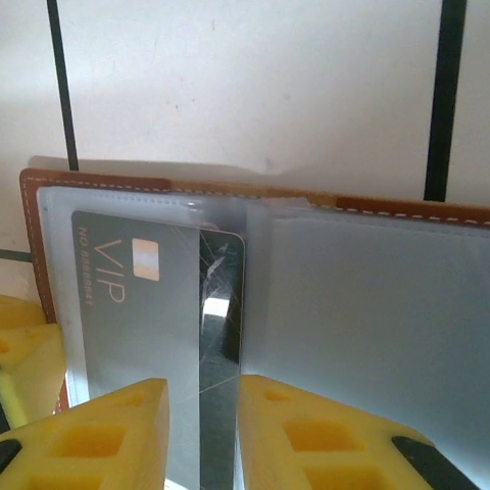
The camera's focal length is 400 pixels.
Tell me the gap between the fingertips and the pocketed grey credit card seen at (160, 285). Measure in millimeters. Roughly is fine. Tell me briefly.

About 32 millimetres straight-line.

